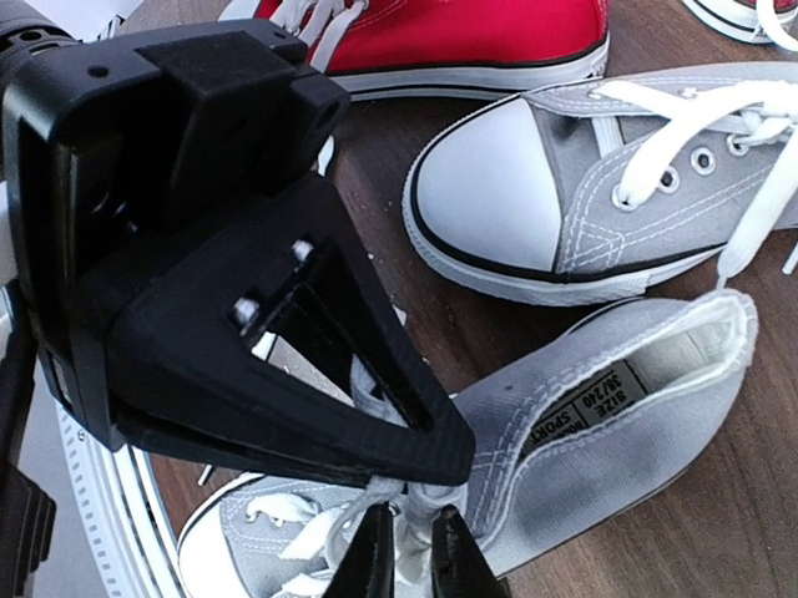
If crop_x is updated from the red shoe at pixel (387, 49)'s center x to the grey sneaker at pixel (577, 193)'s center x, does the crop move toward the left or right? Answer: Right.
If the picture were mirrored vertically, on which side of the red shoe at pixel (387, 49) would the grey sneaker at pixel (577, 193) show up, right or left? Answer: Right.
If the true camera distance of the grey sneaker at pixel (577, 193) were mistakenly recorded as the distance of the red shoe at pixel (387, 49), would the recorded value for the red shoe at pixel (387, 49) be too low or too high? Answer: Too low.
